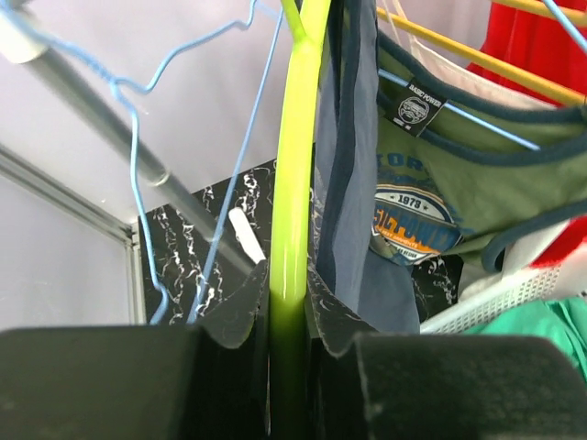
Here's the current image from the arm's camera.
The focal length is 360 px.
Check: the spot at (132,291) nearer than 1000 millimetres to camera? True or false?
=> True.
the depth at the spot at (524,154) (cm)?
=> 27.3 centimetres.
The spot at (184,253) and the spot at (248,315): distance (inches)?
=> 26.6 inches.
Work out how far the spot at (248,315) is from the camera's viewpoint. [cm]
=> 8.9 centimetres.
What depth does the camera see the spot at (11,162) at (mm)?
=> 570 millimetres.
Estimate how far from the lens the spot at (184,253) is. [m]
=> 0.730 metres.
